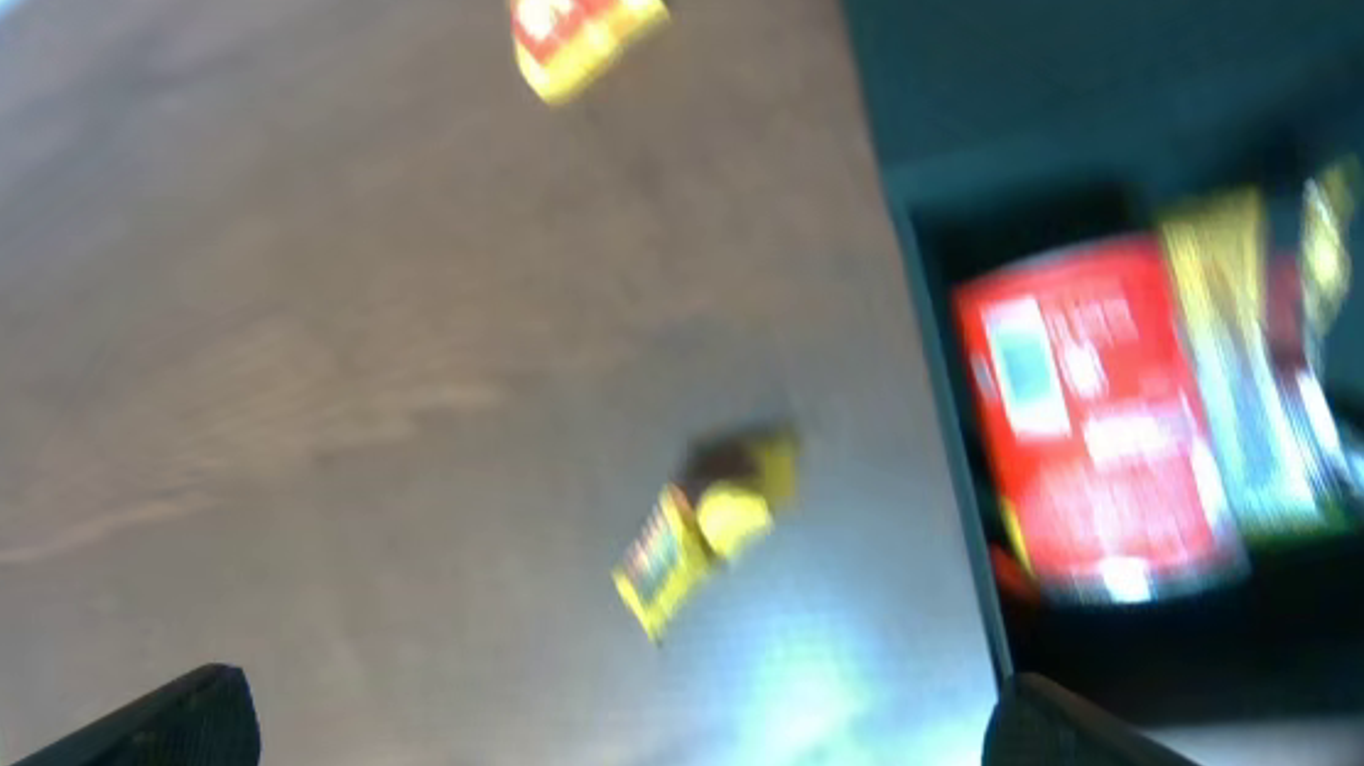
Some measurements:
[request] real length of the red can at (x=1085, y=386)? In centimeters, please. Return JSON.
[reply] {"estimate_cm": 11}
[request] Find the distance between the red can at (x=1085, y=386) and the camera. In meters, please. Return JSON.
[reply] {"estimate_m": 0.24}
